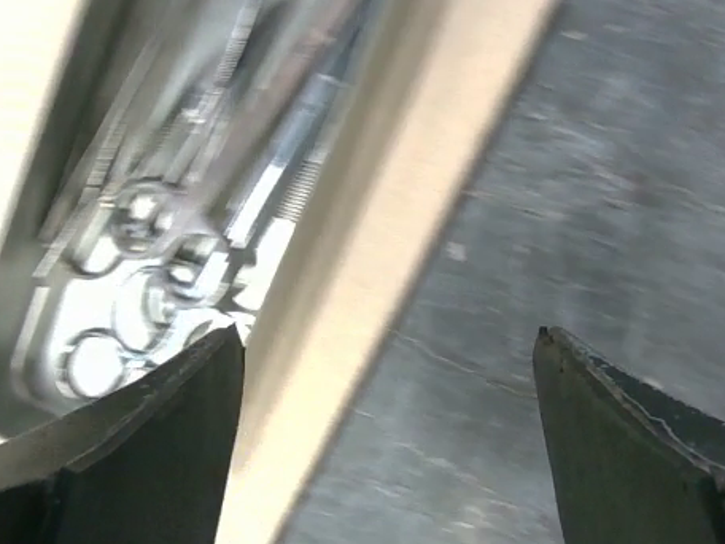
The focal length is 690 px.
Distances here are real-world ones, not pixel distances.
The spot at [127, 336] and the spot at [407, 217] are 0.107 m apart.
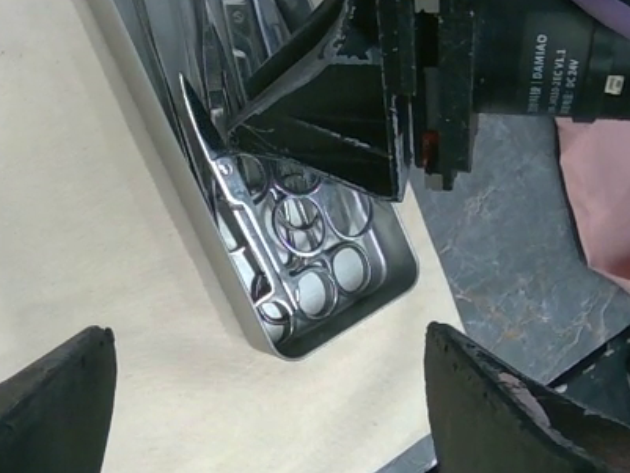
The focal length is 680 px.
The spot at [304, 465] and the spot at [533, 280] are 0.179 m apart.
